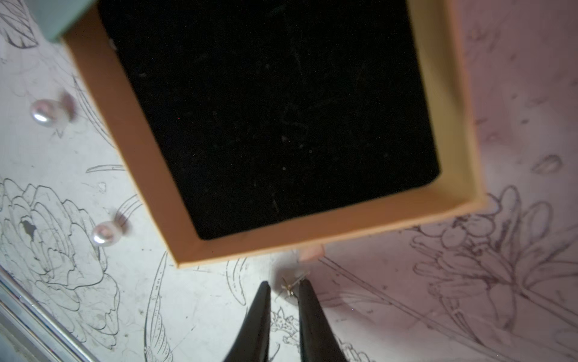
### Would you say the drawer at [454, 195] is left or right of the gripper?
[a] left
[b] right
b

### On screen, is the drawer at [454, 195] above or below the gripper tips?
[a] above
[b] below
a

